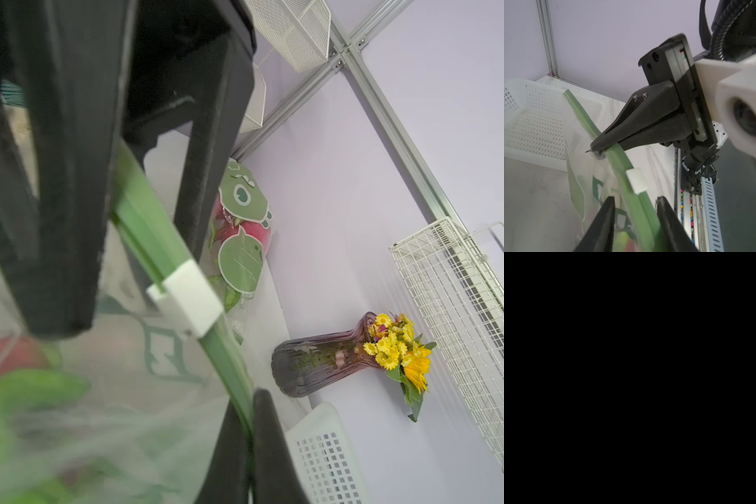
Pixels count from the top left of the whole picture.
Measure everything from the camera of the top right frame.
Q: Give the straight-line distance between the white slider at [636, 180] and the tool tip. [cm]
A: 2.2cm.
